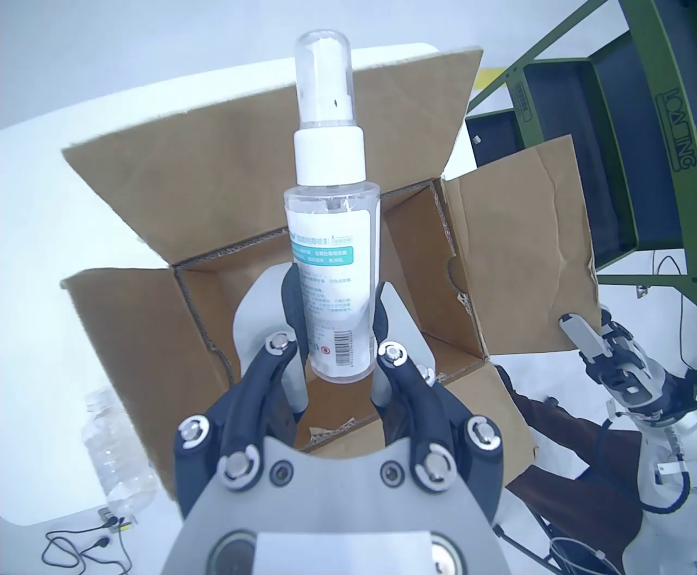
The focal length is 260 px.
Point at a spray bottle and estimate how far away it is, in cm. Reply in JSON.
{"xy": [332, 208], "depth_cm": 9.4}
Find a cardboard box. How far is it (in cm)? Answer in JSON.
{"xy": [490, 252], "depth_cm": 30.2}
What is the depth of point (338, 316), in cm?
11.5
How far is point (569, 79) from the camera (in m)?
0.766
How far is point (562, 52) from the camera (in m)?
1.306
